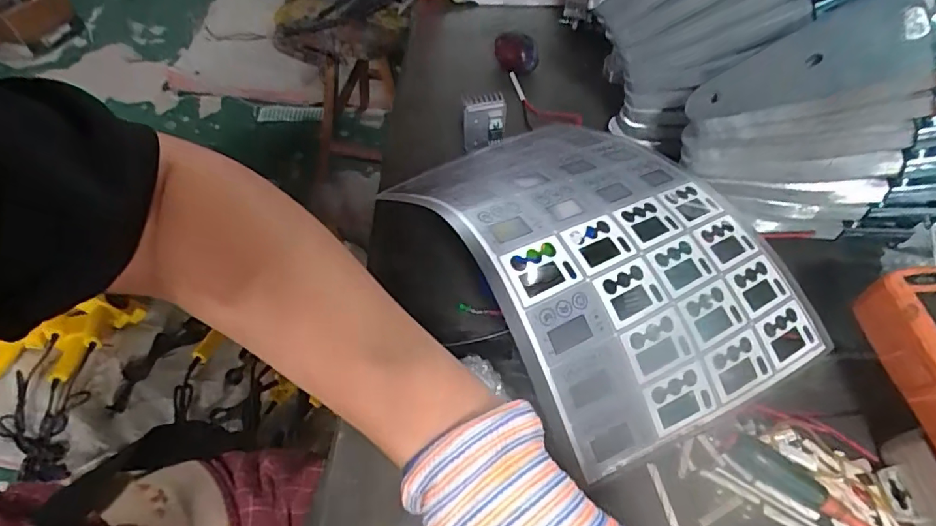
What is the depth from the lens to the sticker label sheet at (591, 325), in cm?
32.0
